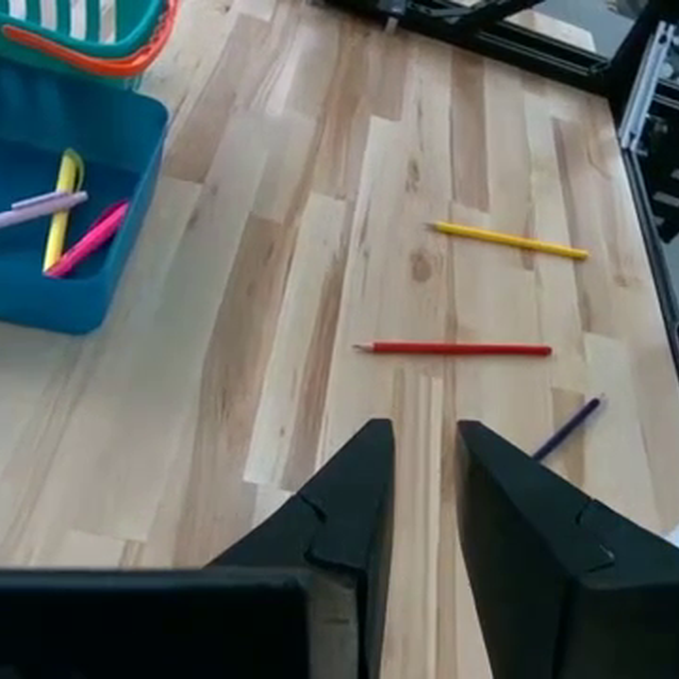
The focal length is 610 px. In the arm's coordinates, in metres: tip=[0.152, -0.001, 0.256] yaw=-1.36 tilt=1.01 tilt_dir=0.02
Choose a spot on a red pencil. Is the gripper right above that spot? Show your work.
Red pencil: at (383, 347)
Going straight down, the gripper lands at: (252, 675)
Error right in the picture ≈ 0.074 m
Error up in the picture ≈ 0.228 m
Picture right, in the arm's axes = (cos(yaw), sin(yaw)) = (cos(-1.36), sin(-1.36)) = (0.209, -0.978)
Picture up, in the arm's axes = (-sin(yaw), cos(yaw)) = (0.978, 0.209)
Move = error right · picture right + error up · picture up = 0.074 · (0.209, -0.978) + 0.228 · (0.978, 0.209) = (0.238, -0.025) m
Goal = tip + move = (0.152, -0.001) + (0.238, -0.025) = (0.390, -0.026) m
Distance to move = √(0.238² + (-0.025)²) = 0.239 m
Lined up (within 0.02 m)? 0.239 ≥ 0.02, so no
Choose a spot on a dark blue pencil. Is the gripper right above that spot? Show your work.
Dark blue pencil: at (585, 412)
Going straight down, the gripper lands at: (252, 675)
Error right in the picture ≈ 0.247 m
Error up in the picture ≈ 0.201 m
Picture right, in the arm's axes = (cos(yaw), sin(yaw)) = (cos(-1.36), sin(-1.36)) = (0.209, -0.978)
Picture up, in the arm's axes = (-sin(yaw), cos(yaw)) = (0.978, 0.209)
Move = error right · picture right + error up · picture up = 0.247 · (0.209, -0.978) + 0.201 · (0.978, 0.209) = (0.248, -0.200) m
Goal = tip + move = (0.152, -0.001) + (0.248, -0.200) = (0.400, -0.201) m
Distance to move = √(0.248² + (-0.200)²) = 0.319 m
Lined up (within 0.02 m)? 0.319 ≥ 0.02, so no
